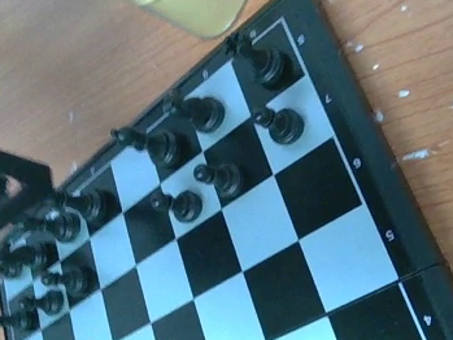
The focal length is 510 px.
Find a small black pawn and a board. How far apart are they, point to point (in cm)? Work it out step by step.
Small black pawn: at (286, 125), depth ≈ 21.0 cm
Board: at (300, 313), depth ≈ 20.6 cm
Offset across the image ≈ 7.7 cm
Depth offset = 21.0 - 20.6 = 0.4 cm
Total distance = sqrt(offset across the image^2 + depth offset^2) = sqrt(7.7^2 + 0.4^2) = 7.7 cm
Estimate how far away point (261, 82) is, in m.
0.23
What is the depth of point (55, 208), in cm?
30.6
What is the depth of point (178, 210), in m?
0.24
